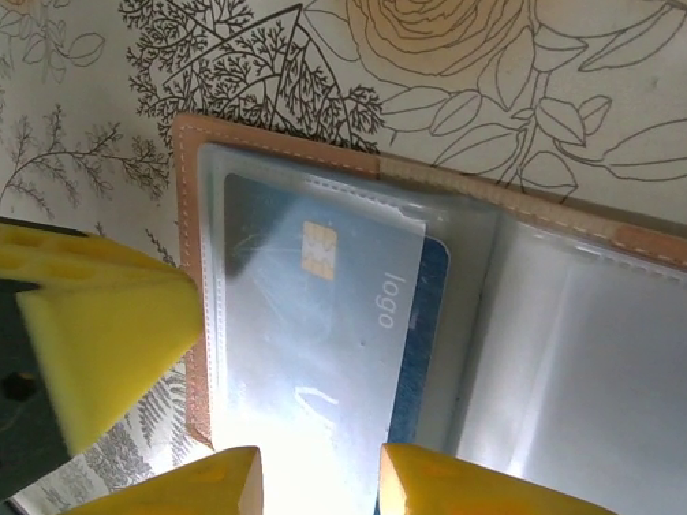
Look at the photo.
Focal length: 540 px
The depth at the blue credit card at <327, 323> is 5 inches.
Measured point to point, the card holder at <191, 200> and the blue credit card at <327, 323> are 2 inches apart.
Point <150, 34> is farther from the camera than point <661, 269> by 2 inches.
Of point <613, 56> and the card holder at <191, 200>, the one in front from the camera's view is point <613, 56>.
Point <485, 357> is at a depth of 4 inches.
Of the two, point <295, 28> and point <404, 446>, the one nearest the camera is point <404, 446>.
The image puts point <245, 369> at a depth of 6 inches.
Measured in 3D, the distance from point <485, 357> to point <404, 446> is 1 inch.
